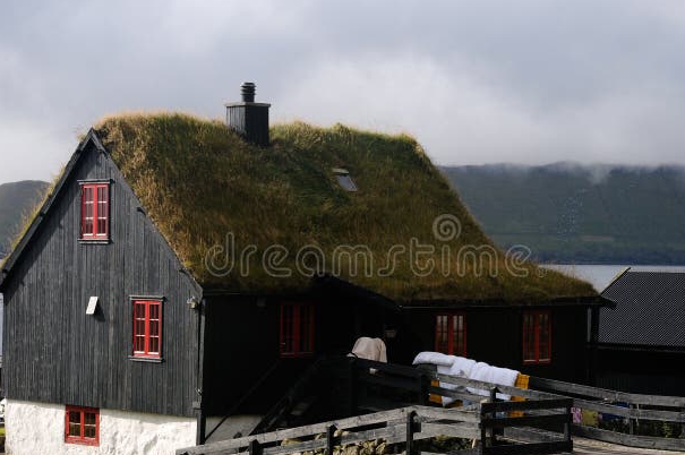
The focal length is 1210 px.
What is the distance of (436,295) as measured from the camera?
31859 millimetres

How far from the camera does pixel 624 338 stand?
42596 mm

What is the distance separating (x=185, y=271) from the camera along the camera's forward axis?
2986cm

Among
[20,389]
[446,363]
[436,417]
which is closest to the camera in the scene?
[436,417]

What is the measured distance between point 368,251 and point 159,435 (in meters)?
7.58

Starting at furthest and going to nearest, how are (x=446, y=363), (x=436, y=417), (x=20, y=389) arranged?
(x=20, y=389) → (x=446, y=363) → (x=436, y=417)

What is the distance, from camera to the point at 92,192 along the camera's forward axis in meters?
33.0

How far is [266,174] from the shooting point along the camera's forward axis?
35.0 meters

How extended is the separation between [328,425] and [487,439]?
4.17 m

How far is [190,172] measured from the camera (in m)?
33.2

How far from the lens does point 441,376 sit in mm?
25847

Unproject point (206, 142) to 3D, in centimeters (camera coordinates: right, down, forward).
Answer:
(-388, -244, 3478)

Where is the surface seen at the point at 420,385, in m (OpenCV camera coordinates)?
(1.67, 3.38, 25.89)

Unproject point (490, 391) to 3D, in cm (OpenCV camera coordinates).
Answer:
(297, 328, 2418)

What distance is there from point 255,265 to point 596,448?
10.1 metres

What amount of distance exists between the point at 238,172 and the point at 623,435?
14181 mm

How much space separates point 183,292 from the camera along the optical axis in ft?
99.5

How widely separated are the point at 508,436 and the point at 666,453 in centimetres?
331

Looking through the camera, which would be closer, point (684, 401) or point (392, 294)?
point (684, 401)

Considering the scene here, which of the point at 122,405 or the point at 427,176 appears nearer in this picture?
the point at 122,405

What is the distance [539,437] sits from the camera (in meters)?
23.6

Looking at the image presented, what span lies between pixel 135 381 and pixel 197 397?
2581mm
